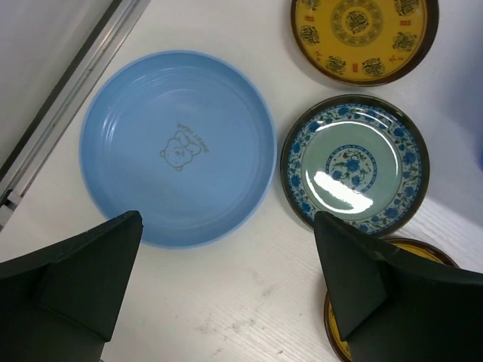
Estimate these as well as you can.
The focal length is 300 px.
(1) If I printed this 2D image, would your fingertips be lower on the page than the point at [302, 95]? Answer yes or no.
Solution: yes
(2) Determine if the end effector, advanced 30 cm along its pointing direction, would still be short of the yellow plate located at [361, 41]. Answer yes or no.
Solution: no
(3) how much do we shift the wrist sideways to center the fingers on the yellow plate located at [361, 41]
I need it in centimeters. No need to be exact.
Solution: 13 cm right
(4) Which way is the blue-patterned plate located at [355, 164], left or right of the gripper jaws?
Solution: right
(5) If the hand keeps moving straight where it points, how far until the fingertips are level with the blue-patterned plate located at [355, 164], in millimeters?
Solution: ~127 mm
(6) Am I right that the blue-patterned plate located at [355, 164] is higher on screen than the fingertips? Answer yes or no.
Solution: yes
